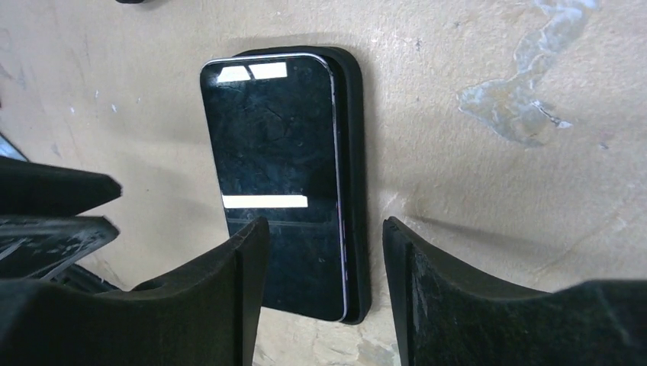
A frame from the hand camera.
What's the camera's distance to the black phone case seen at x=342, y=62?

Roughly 5 inches.

